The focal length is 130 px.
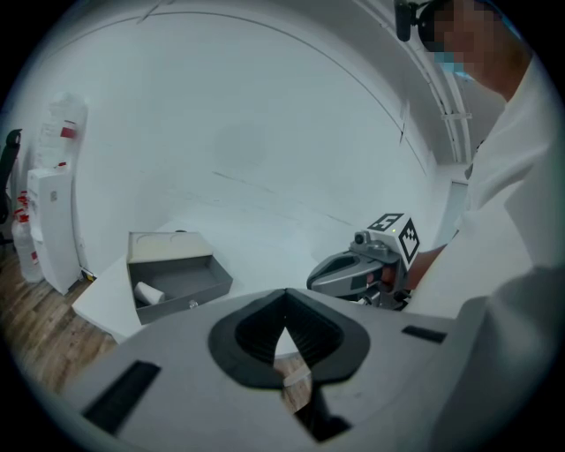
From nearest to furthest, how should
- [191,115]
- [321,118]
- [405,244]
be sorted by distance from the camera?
[405,244], [191,115], [321,118]

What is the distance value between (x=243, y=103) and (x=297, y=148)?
1.143 feet

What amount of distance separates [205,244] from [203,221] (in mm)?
299

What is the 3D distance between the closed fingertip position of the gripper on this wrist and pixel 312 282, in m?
0.073

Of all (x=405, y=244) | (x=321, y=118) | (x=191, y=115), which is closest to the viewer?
(x=405, y=244)

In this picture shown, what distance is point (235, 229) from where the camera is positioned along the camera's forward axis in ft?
2.203

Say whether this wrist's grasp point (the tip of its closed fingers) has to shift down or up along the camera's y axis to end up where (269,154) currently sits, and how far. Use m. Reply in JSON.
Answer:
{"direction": "up", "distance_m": 0.396}

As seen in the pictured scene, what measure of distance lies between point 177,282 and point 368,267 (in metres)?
0.406

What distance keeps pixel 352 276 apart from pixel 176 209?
758 millimetres

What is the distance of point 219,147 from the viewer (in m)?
0.533

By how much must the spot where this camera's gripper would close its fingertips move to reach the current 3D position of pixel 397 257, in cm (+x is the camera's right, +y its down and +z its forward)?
(14.6, -1.0, 3.5)

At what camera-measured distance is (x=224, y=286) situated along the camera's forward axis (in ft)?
0.960

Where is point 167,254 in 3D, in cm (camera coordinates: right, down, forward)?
(-28.2, 7.2, 25.9)

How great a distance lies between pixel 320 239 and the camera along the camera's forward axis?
83.2 cm

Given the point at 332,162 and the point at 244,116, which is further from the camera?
the point at 332,162

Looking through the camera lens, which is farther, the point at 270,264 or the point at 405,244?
the point at 270,264

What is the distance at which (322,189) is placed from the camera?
28.69 inches

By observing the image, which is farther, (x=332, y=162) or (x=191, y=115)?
(x=332, y=162)

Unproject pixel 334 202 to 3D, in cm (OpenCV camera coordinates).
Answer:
(30.6, -13.7, 77.5)

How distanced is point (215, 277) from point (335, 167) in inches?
30.89

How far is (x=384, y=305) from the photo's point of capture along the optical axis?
16.7cm

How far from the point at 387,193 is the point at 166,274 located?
1344 mm

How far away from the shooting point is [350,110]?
2.025 feet

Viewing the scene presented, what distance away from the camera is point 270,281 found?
1.454 ft

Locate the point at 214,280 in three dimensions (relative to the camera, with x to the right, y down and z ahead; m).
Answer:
(-0.199, 0.158, 0.340)

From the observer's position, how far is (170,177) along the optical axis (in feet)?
1.666

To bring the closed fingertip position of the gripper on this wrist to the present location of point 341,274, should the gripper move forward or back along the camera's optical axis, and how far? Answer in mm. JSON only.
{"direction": "forward", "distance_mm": 56}
